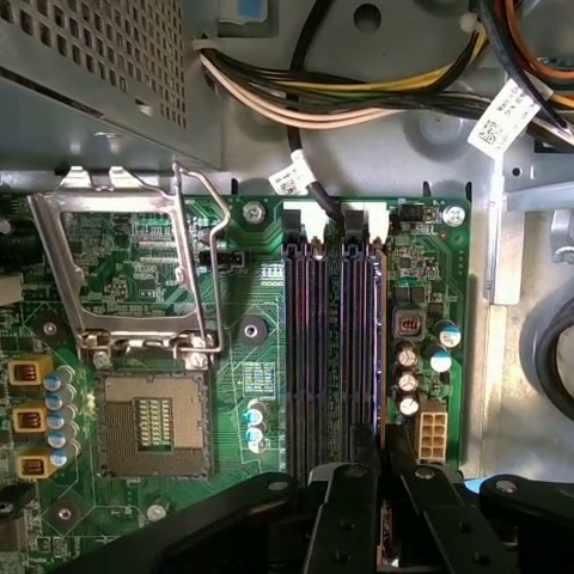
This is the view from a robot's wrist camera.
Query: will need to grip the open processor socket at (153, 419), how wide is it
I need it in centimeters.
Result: The open processor socket at (153, 419): about 4.1 cm.
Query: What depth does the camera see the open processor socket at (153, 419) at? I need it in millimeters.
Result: Around 179 mm.
